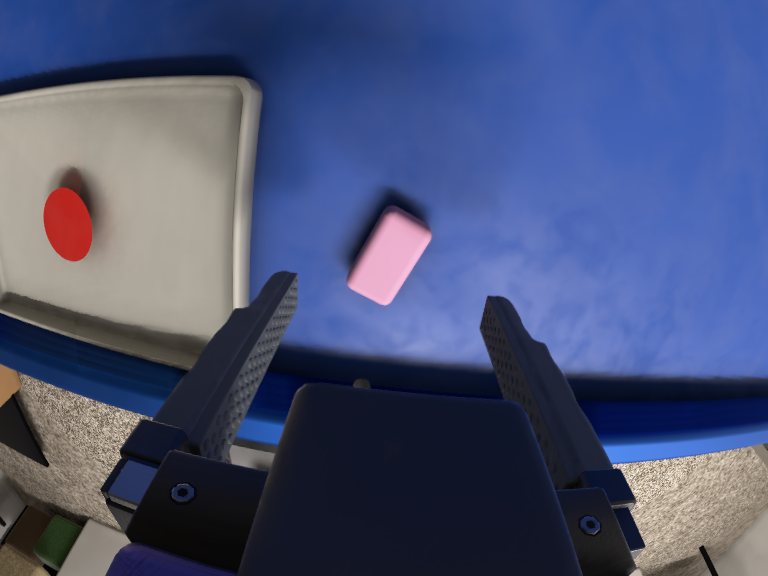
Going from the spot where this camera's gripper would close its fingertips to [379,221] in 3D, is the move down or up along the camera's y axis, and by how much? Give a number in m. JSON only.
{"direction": "up", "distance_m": 0.040}

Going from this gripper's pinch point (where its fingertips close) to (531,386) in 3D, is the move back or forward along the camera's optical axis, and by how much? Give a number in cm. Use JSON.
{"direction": "back", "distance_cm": 6.2}

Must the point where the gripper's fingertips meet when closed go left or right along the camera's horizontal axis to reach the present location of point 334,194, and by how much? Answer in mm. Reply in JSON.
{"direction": "left", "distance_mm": 30}

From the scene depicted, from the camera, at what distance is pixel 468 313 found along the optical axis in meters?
0.233

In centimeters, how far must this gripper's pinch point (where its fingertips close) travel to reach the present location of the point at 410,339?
7.9

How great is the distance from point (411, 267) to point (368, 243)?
0.026 meters

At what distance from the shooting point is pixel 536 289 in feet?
0.739

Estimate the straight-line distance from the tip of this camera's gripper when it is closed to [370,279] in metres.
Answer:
0.041

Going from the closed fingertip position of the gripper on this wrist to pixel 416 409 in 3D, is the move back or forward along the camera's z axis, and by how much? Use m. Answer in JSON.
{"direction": "back", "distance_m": 0.122}

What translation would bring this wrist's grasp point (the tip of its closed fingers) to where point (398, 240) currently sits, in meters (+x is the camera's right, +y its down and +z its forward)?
(0.004, -0.030, 0.029)

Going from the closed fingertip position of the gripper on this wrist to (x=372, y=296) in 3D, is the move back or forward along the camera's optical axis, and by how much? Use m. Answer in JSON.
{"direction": "forward", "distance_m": 0.043}

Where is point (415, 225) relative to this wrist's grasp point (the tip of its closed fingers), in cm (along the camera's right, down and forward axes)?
(1.3, -3.7, 2.7)

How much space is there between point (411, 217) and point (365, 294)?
4.8 centimetres

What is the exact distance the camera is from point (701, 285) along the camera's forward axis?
8.62 inches

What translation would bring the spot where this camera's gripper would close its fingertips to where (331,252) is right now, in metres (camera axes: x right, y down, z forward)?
(-0.033, -0.026, 0.052)

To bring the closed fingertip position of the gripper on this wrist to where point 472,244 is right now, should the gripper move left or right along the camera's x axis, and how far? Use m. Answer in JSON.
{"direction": "right", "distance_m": 0.046}

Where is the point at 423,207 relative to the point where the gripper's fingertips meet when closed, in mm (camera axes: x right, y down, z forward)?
(18, -49, 40)

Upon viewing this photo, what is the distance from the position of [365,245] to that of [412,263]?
2.6 centimetres

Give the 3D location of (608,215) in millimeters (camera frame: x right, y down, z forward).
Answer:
(133, -43, 204)

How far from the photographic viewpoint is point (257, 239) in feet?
0.717
